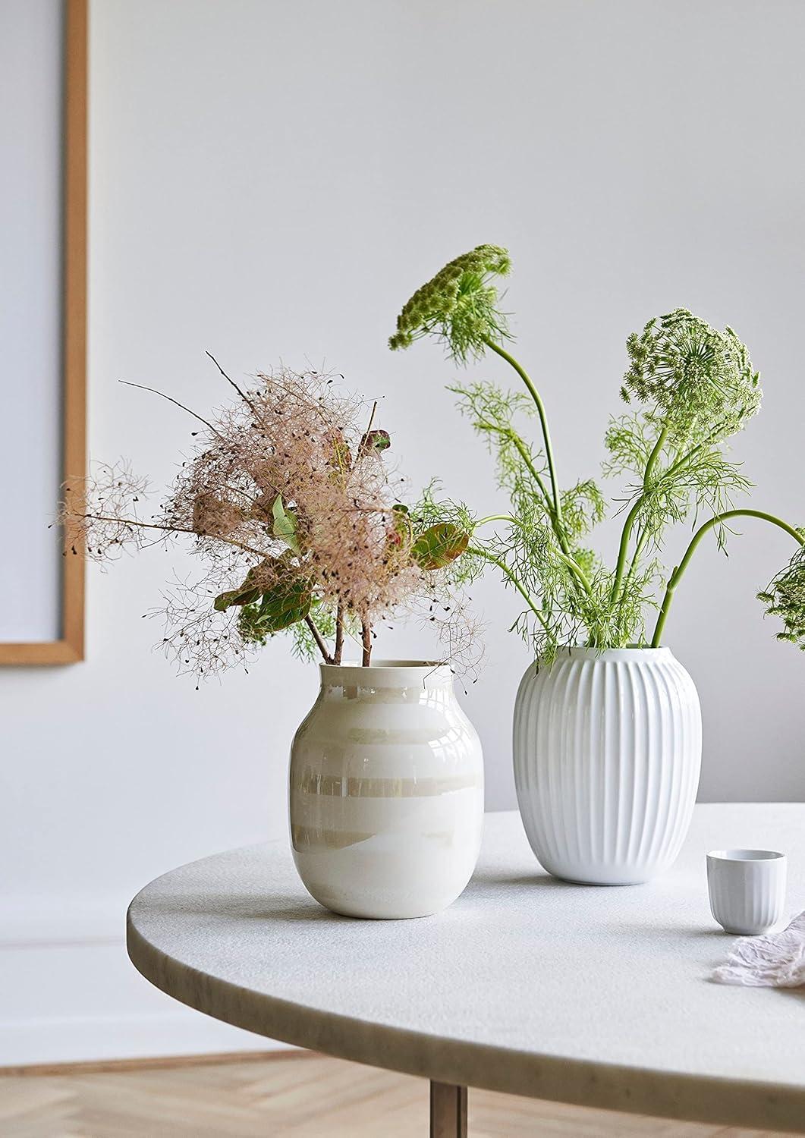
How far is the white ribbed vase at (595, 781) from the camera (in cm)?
119.8
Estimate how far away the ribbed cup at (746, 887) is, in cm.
103.3
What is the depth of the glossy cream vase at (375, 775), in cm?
103.0
